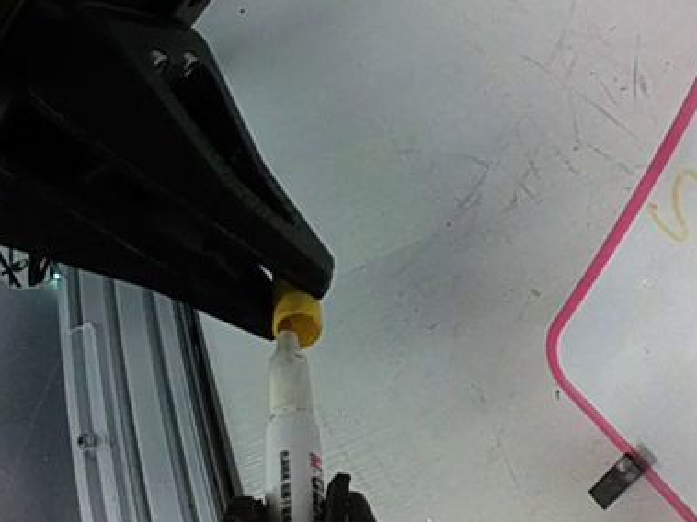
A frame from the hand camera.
measured depth of the spot at pixel (304, 445): 10.4 centimetres
measured depth of the spot at pixel (521, 306): 35.9 centimetres
depth order the spot at pixel (440, 348) vs the spot at pixel (203, 70) - farther: the spot at pixel (440, 348)
the spot at pixel (607, 438) observed depth: 31.2 centimetres
